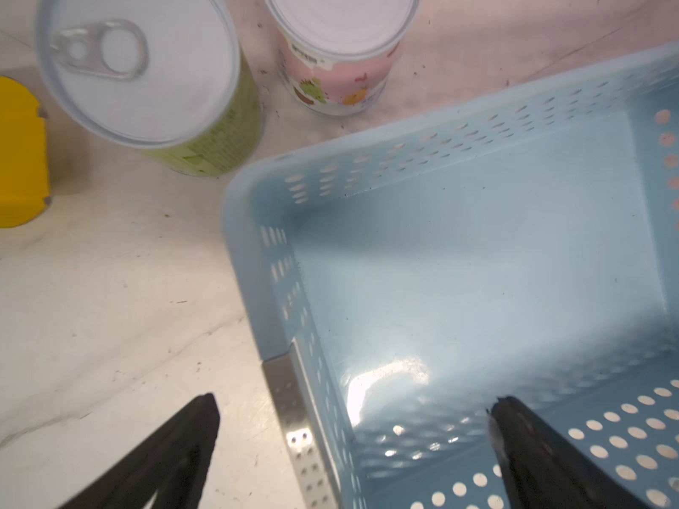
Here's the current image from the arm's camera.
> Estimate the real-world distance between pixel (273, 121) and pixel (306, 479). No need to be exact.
177 millimetres
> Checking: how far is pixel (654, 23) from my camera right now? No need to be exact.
205 millimetres
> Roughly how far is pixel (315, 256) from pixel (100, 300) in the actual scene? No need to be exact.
129 millimetres
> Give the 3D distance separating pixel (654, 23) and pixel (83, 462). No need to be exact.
492 millimetres
